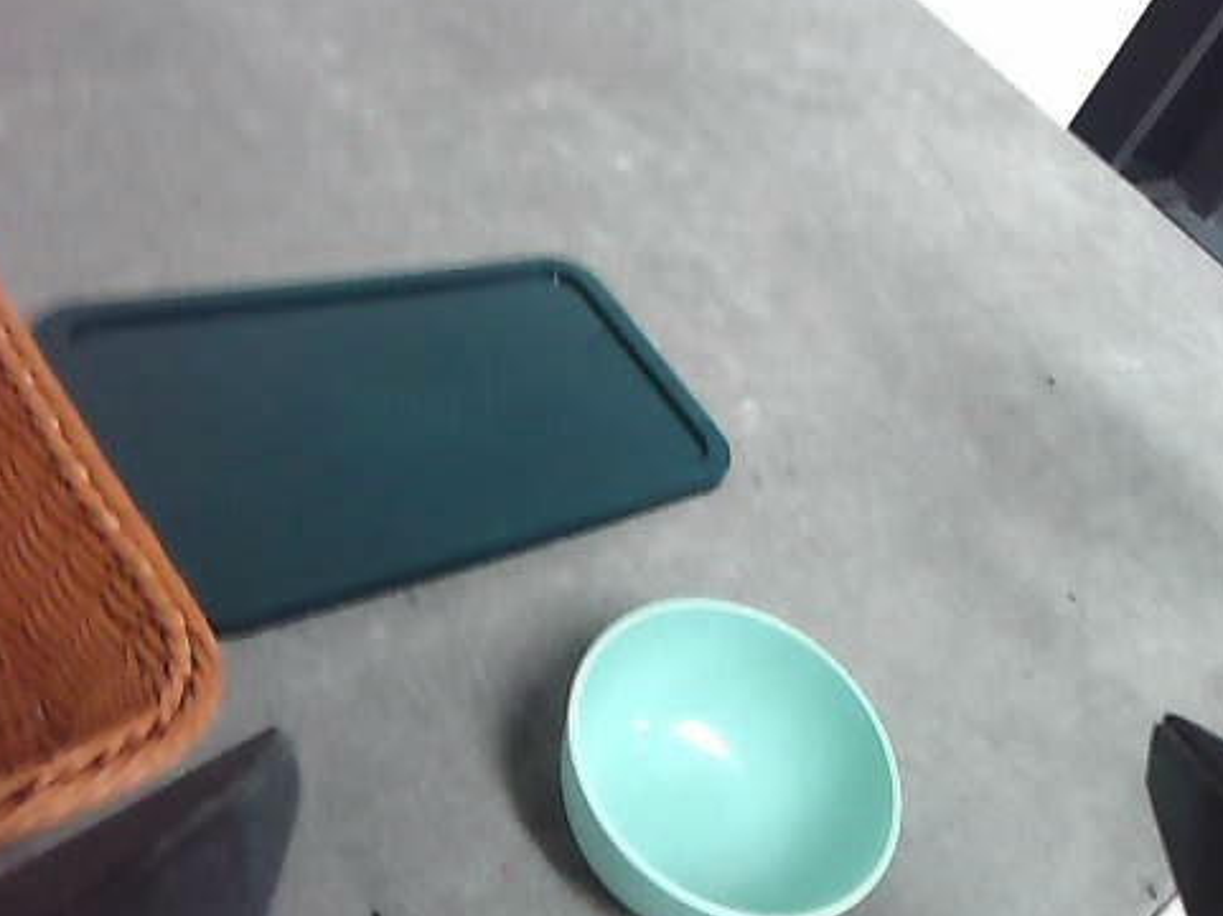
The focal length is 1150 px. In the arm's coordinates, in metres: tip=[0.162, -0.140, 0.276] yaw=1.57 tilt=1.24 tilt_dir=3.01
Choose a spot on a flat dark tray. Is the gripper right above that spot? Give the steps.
Flat dark tray: at (380, 433)
Where the gripper would land: below the picture
Error right in the picture ~ -0.067 m
Error up in the picture ~ 0.304 m
Picture right, in the arm's axes = (cos(yaw), sin(yaw)) = (cos(1.57), sin(1.57)) = (0.001, 1.000)
Picture up, in the arm's axes = (-sin(yaw), cos(yaw)) = (-1.000, 0.001)
Move = error right * picture right + error up * picture up = -0.067 * (0.001, 1.000) + 0.304 * (-1.000, 0.001) = (-0.304, -0.067) m
New position = tip + move = (0.162, -0.140) + (-0.304, -0.067) = (-0.142, -0.207) m
Length of the move = sqrt((-0.304)**2 + (-0.067)**2) = 0.311 m
Lined up (within 0.02 m)? 0.311 >= 0.02, so no
